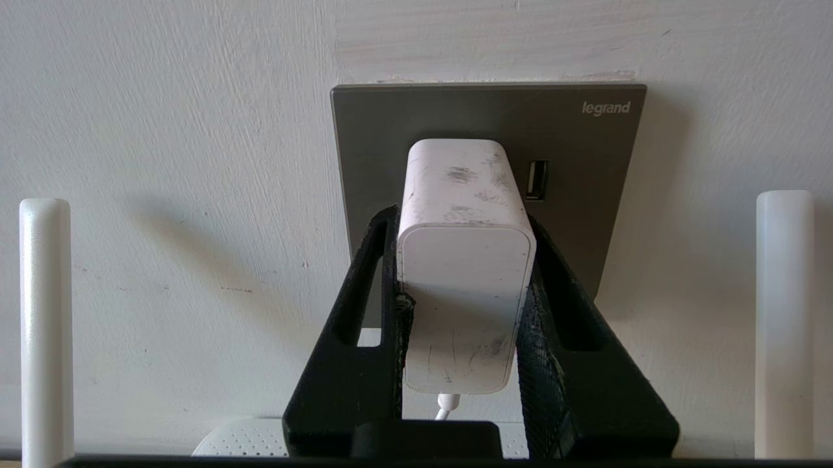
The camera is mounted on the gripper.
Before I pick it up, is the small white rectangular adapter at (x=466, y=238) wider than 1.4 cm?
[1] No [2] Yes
2
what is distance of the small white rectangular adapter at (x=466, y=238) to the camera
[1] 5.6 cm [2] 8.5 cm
2
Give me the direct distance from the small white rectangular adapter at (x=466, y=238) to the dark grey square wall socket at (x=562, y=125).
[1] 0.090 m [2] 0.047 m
2
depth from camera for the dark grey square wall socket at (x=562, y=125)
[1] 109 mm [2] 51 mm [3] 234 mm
1
